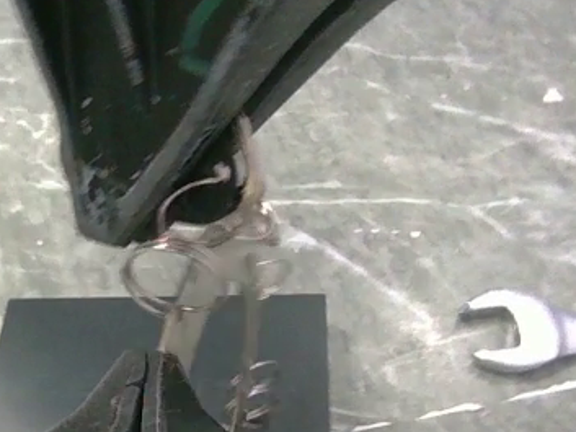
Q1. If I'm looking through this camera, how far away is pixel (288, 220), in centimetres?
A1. approx. 40.2 cm

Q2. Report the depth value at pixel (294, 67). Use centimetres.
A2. approx. 12.6 cm

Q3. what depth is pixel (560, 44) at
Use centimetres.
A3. approx. 48.9 cm

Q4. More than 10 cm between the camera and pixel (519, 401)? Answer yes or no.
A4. yes

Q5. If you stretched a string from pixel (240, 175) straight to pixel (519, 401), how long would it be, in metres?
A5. approx. 0.242 m

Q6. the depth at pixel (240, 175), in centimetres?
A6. approx. 13.4 cm

